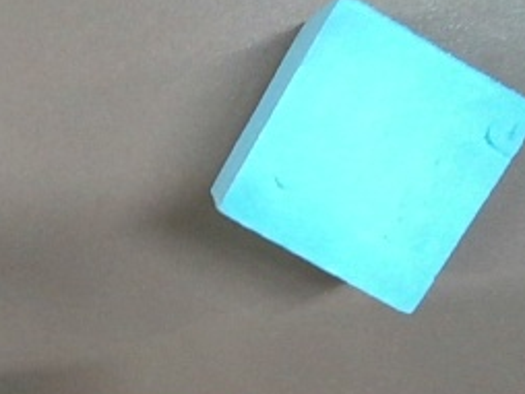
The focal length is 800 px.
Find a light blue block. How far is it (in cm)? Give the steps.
Pixel: (377, 143)
Edges: (308, 261), (435, 46)
Size in the image = √((435 − 308)² + (261 − 46)²) = 250 px
Real size ≈ 6.1 cm
Depth = focal length × real size / size in the image = 800 × 6.1 / 250 = 19.5 cm
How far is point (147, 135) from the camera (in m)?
0.258
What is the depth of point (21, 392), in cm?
27.9
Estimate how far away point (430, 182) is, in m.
0.200
